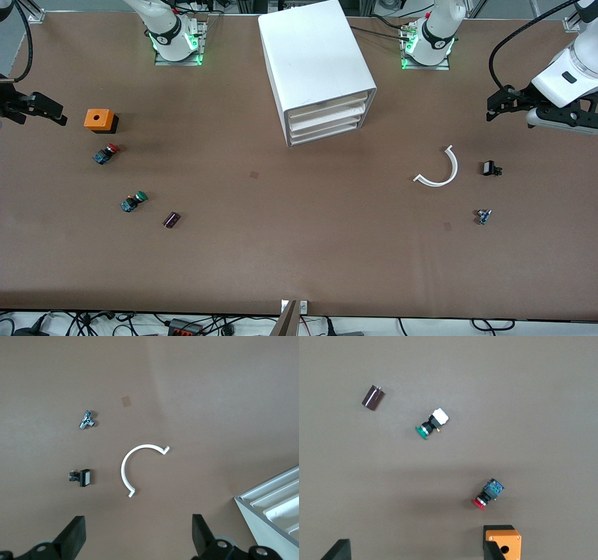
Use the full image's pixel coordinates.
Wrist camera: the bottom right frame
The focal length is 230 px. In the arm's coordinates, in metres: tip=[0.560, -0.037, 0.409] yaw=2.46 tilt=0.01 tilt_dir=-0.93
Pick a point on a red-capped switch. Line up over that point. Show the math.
Red-capped switch: at (487, 494)
Where the gripper would land: (429, 468)
Error right in the picture ≈ 0.140 m
Error up in the picture ≈ -0.067 m
Picture right, in the arm's axes = (cos(yaw), sin(yaw)) = (cos(2.46), sin(2.46)) = (-0.777, 0.630)
Picture up, in the arm's axes = (-sin(yaw), cos(yaw)) = (-0.630, -0.777)
Move = error right · picture right + error up · picture up = 0.140 · (-0.777, 0.630) + (-0.067) · (-0.630, -0.777) = (-0.067, 0.140) m
Target = tip + move = (0.560, -0.037) + (-0.067, 0.140) = (0.493, 0.103) m
Length of the move = √((-0.067)² + 0.140²) = 0.155 m
Lined up before the move (within 0.02 m)? 0.155 ≥ 0.02, so no
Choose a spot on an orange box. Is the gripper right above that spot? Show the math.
Orange box: at (505, 543)
Where the gripper would land: (429, 468)
Error right in the picture ≈ 0.178 m
Error up in the picture ≈ -0.176 m
Picture right, in the arm's axes = (cos(yaw), sin(yaw)) = (cos(2.46), sin(2.46)) = (-0.777, 0.630)
Picture up, in the arm's axes = (-sin(yaw), cos(yaw)) = (-0.630, -0.777)
Move = error right · picture right + error up · picture up = 0.178 · (-0.777, 0.630) + (-0.176) · (-0.630, -0.777) = (-0.027, 0.249) m
Target = tip + move = (0.560, -0.037) + (-0.027, 0.249) = (0.533, 0.212) m
Length of the move = √((-0.027)² + 0.249²) = 0.250 m
Lined up (within 0.02 m)? 0.250 ≥ 0.02, so no
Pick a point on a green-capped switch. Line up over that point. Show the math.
Green-capped switch: at (431, 423)
Where the gripper would land: (429, 468)
Error right in the picture ≈ 0.008 m
Error up in the picture ≈ 0.108 m
Picture right, in the arm's axes = (cos(yaw), sin(yaw)) = (cos(2.46), sin(2.46)) = (-0.777, 0.630)
Picture up, in the arm's axes = (-sin(yaw), cos(yaw)) = (-0.630, -0.777)
Move = error right · picture right + error up · picture up = 0.008 · (-0.777, 0.630) + 0.108 · (-0.630, -0.777) = (-0.074, -0.079) m
Target = tip + move = (0.560, -0.037) + (-0.074, -0.079) = (0.486, -0.116) m
Length of the move = √((-0.074)² + (-0.079)²) = 0.108 m
Lined up before the move (within 0.02 m)? 0.108 ≥ 0.02, so no
